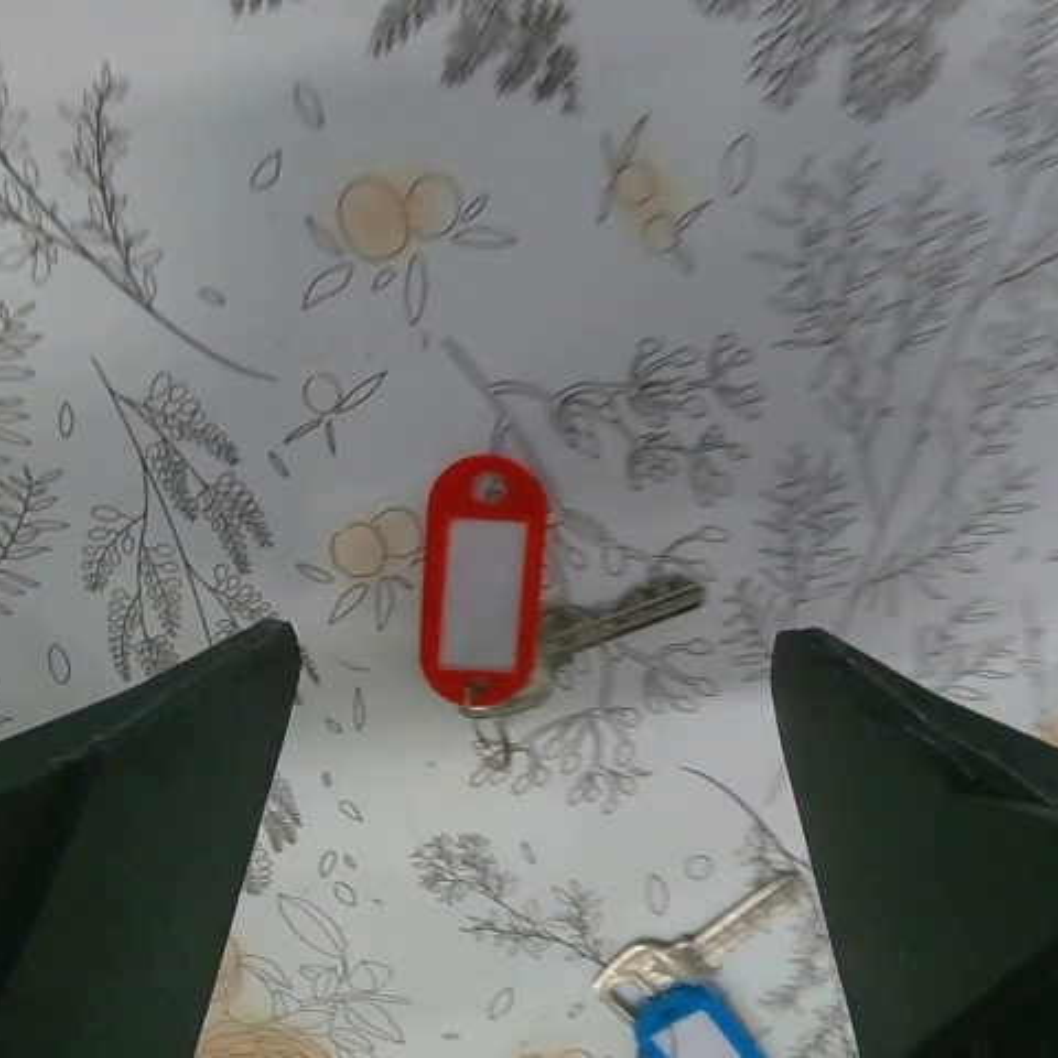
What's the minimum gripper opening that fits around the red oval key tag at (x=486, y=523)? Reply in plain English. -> Looks like 2 centimeters.
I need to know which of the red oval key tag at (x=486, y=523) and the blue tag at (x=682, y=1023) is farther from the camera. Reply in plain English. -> The more distant is the blue tag.
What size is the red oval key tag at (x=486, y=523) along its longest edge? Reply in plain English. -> 5 centimeters.
